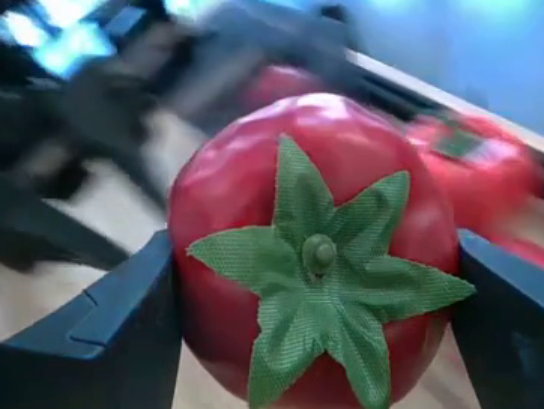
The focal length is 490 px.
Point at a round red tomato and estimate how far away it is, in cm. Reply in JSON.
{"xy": [489, 176], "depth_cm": 26.0}
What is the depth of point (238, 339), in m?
0.087
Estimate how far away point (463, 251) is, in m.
0.095
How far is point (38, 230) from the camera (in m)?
0.179
